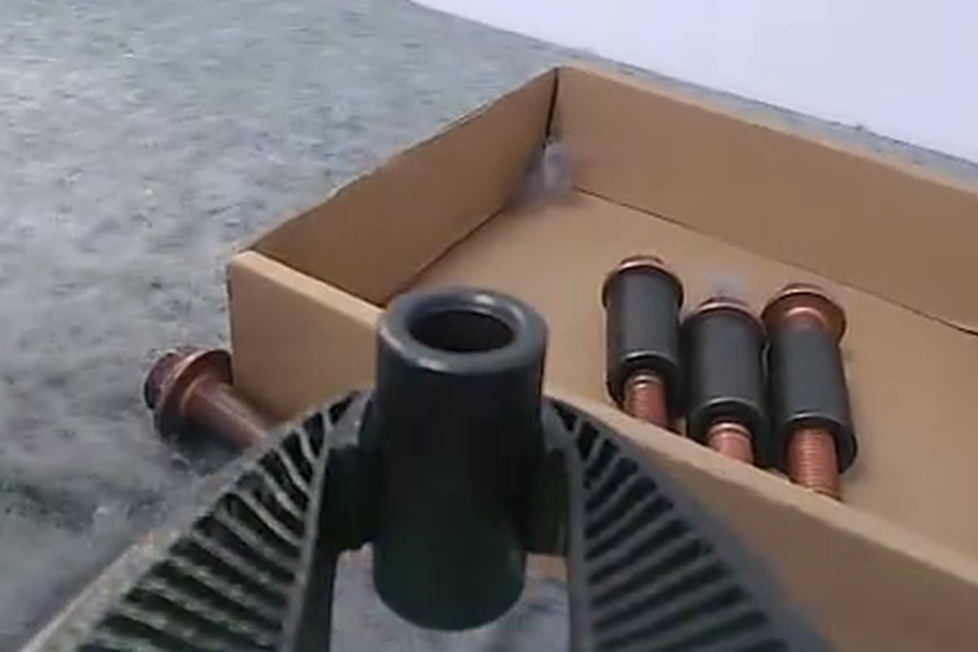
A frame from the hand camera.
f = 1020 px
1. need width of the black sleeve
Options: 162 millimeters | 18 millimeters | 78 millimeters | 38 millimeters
18 millimeters
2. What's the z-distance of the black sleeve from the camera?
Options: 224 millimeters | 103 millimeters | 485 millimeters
103 millimeters
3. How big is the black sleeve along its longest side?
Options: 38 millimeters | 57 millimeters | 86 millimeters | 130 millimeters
38 millimeters
